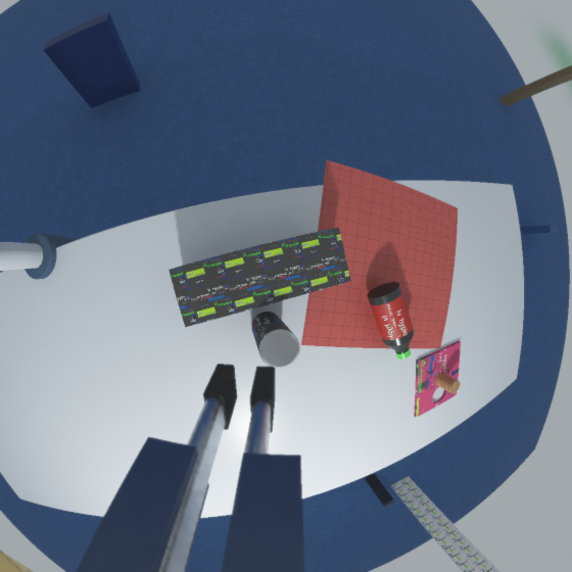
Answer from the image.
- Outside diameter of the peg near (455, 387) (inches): 1.4
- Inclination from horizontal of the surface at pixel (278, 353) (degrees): 0
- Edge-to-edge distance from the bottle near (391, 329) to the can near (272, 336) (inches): 6.4
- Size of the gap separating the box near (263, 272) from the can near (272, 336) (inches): 1.1
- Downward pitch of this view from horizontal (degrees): 77
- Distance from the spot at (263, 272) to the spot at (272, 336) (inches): 3.3
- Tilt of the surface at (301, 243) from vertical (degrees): 90
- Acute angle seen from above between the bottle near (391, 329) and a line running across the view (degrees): 65
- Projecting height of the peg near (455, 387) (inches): 2.3
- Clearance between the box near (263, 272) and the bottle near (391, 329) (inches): 3.2
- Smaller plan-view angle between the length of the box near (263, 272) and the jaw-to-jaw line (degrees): 15
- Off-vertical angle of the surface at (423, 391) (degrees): 89
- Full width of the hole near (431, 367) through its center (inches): 1.4
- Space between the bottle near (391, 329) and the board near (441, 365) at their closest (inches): 2.7
